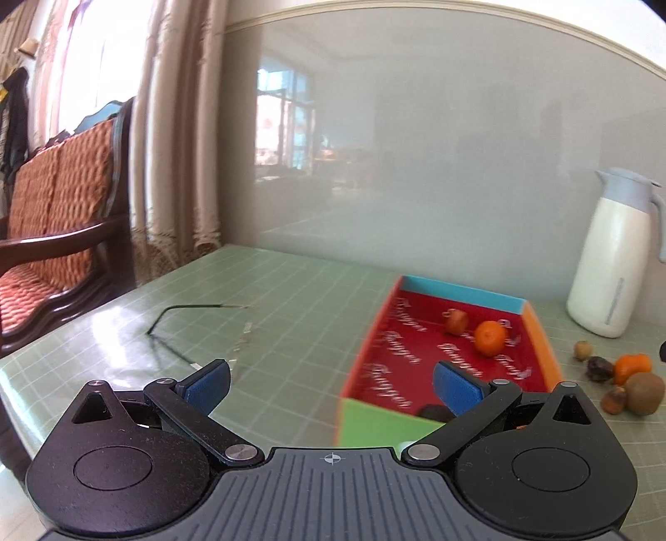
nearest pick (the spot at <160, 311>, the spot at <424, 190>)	the spot at <160, 311>
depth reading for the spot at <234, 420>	8.6 inches
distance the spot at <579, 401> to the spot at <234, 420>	8.9 inches
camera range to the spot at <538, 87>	14.4 inches
